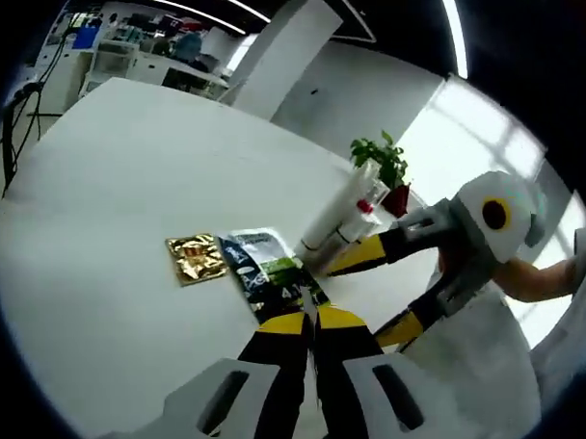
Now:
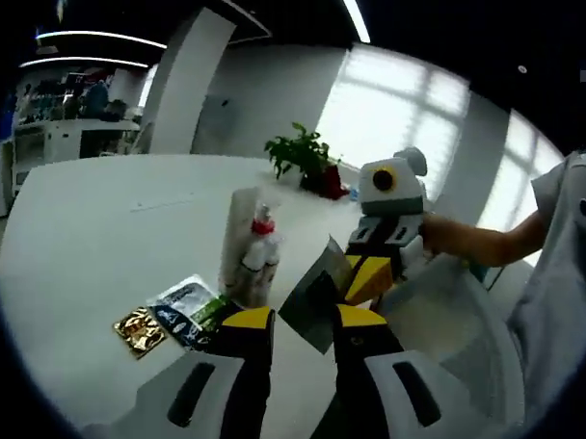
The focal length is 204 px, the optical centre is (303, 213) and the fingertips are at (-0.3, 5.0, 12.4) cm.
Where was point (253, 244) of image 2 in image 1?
[355, 217]
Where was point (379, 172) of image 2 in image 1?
[491, 204]
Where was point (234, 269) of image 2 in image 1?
[326, 234]
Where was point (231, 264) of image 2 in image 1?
[324, 229]
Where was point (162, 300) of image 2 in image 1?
[233, 237]
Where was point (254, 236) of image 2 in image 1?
[358, 211]
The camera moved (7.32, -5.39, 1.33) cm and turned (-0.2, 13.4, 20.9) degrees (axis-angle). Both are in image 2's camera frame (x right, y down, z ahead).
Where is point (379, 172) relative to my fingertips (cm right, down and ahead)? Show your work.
Match in image 1: (491, 204)
Lens distortion: too large to triangulate
Estimated depth ≈ 20.6 cm
Right of the camera ≈ 8.1 cm
Down from the camera ≈ -4.3 cm
From the fingertips = (right, down, depth) − fingertips = (8.1, -4.3, 20.6) − (-0.3, 5.0, 12.4) = (8.4, -9.3, 8.2) cm
Between the fingers? no
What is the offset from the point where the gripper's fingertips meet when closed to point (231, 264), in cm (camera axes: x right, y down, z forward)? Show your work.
Match in image 1: (324, 229)
Lens distortion: too large to triangulate
Estimated depth ≈ 27.2 cm
Right of the camera ≈ -10.3 cm
Down from the camera ≈ 7.3 cm
From the fingertips = (right, down, depth) − fingertips = (-10.3, 7.3, 27.2) − (-0.3, 5.0, 12.4) = (-10.0, 2.3, 14.8) cm
Between the fingers? no
